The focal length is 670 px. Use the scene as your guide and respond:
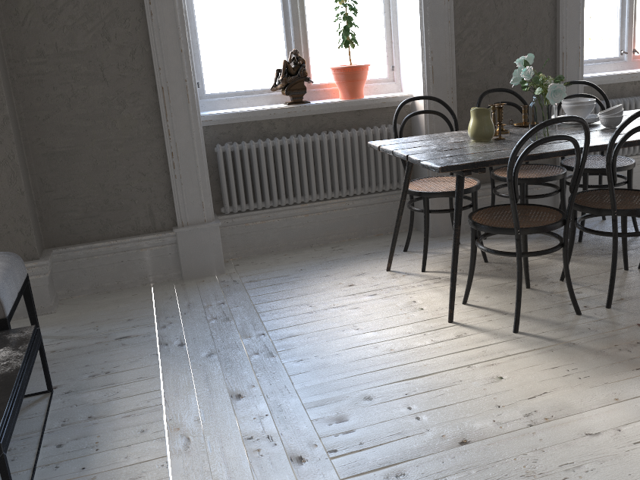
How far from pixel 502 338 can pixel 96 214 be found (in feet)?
7.46

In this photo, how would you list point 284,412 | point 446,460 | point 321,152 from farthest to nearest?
point 321,152, point 284,412, point 446,460

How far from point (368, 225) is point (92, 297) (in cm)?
173

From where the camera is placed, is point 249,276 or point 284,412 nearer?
point 284,412

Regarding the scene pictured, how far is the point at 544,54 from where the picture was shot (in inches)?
166

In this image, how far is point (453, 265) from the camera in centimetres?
298

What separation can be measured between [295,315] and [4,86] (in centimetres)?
178

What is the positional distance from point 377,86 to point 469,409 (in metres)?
2.60

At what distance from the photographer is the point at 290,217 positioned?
167 inches

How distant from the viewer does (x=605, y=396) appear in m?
2.29

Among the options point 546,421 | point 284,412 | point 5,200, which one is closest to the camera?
point 546,421

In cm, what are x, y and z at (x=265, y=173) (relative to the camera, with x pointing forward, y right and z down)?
(406, -32, -40)

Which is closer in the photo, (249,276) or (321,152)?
(249,276)

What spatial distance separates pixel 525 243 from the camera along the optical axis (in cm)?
319

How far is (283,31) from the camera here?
4.16 meters

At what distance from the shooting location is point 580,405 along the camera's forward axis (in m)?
2.25

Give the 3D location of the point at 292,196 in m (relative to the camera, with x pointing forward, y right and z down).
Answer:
(4.14, -0.17, -0.27)

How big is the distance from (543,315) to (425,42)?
6.09 ft

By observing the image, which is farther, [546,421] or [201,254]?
[201,254]

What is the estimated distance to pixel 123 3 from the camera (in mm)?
3527

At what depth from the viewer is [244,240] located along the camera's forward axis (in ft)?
13.9

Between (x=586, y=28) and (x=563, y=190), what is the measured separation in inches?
229

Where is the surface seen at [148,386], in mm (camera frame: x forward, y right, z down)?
(2724, -674, 576)
